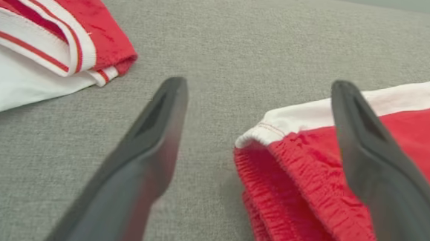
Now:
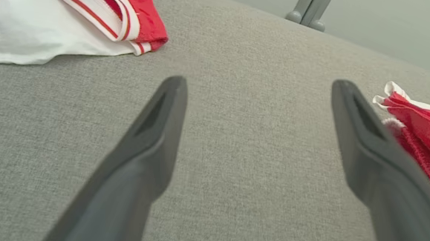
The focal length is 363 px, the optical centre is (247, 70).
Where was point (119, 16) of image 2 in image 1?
[65, 43]
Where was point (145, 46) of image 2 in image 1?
[110, 72]
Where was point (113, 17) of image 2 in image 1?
[57, 45]
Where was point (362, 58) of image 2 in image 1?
[376, 22]
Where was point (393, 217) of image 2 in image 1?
on the gripper
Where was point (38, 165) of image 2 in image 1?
out of view
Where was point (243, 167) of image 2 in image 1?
hidden
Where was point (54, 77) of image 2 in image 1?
out of view
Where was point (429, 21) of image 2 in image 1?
out of view
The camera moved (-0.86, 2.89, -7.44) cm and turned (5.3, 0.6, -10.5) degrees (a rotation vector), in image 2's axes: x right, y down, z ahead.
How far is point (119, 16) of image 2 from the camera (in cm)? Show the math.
Same point in image 1: (65, 43)
Lens distortion: small
Without the rotation = (65, 43) rotated by (-5.3, -0.6, 10.5) degrees = (66, 43)
Parallax in x = 66 - 119 = -53 px
Pixels from centre = 66 - 247 = -181 px
Depth = (focal length · move right - pixels from centre · move ahead) / parallax = (363 · (-0.86) - (-181) · (-7.44)) / (-53) = (-312.18 - 1346.64) / (-53) = -1658.82 / (-53) = 31.3 cm
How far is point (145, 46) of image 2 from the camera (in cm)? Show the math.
Same point in image 1: (110, 72)
Lens distortion: small
Without the rotation = (110, 72) rotated by (-5.3, -0.6, 10.5) degrees = (104, 80)
Parallax in x = 104 - 145 = -41 px
Pixels from centre = 104 - 247 = -143 px
Depth = (focal length · move right - pixels from centre · move ahead) / parallax = (363 · (-0.86) - (-143) · (-7.44)) / (-41) = (-312.18 - 1063.92) / (-41) = -1376.1 / (-41) = 33.6 cm
